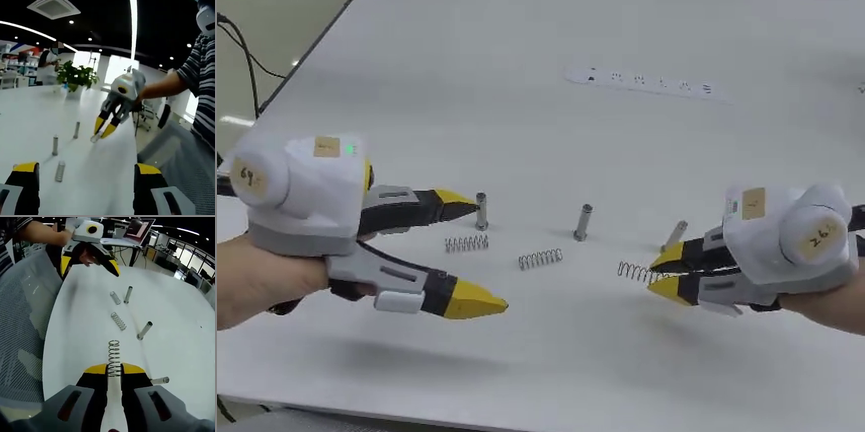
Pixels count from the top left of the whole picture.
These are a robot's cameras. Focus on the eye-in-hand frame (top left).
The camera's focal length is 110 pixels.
[INFO] camera-to-surface at [82, 170] distance (feet): 0.7
[INFO] camera depth of the surface at [12, 162] (feet): 0.5
[INFO] depth separation the surface at [41, 136] to the surface at [29, 74] (feet): 10.5
[INFO] the surface at [147, 138] z distance from camera (feet): 8.1
